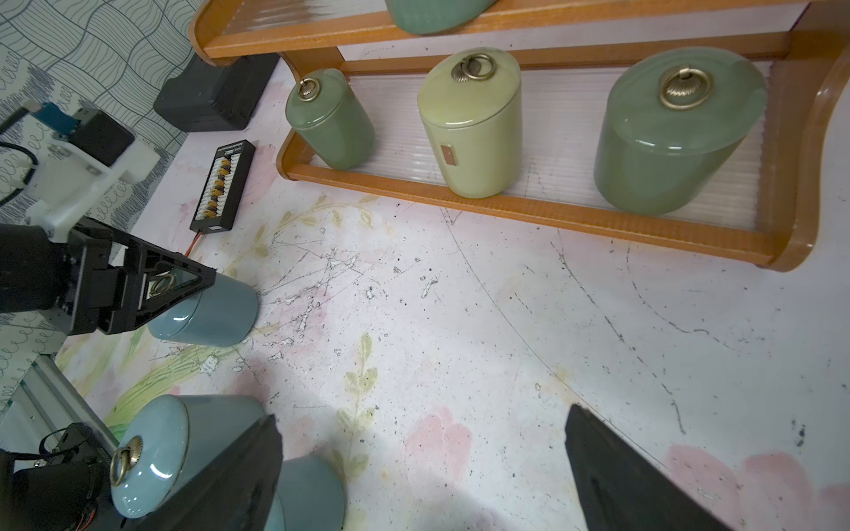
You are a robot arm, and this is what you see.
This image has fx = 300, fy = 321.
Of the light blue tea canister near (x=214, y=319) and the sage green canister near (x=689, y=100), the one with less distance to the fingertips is the sage green canister.
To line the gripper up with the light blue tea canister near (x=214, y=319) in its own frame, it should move 22cm left and 11cm down.
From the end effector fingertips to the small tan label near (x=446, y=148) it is 19cm.
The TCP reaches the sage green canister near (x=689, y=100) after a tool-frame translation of 15cm right, 9cm up and 12cm forward.
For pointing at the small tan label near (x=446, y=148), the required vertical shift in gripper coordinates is up.
